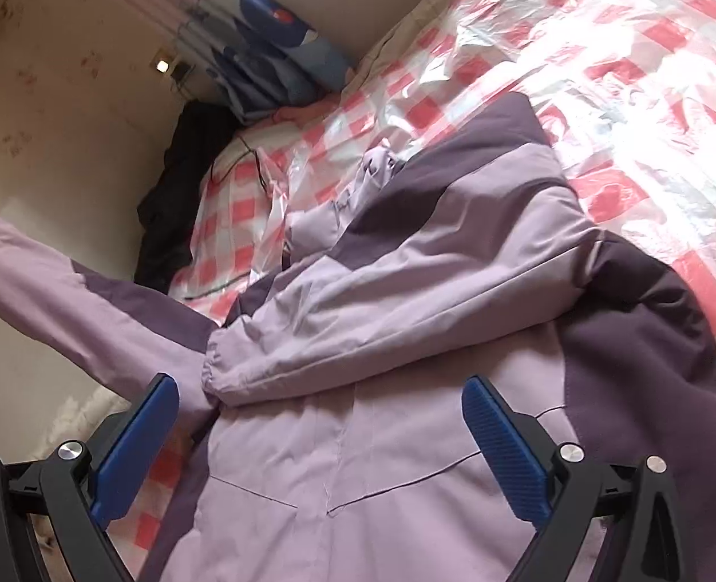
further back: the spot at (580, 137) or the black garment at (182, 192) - The black garment at (182, 192)
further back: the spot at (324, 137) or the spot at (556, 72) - The spot at (324, 137)
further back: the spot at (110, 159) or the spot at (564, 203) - The spot at (110, 159)
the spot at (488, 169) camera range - 24.4 cm
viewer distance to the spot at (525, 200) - 21.8 cm
